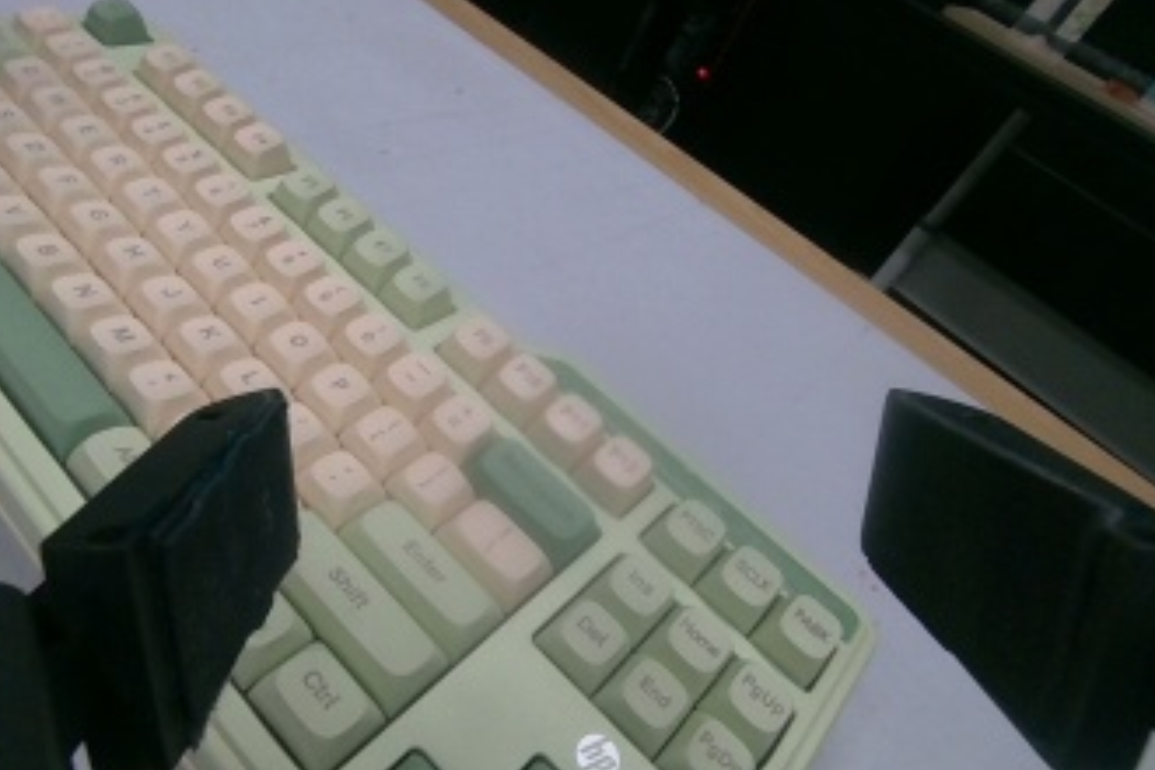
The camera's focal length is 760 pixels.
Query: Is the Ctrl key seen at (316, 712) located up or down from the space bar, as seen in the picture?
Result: Down
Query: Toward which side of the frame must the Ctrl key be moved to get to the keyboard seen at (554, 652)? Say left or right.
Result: Right
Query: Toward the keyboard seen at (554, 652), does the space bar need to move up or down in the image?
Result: Down
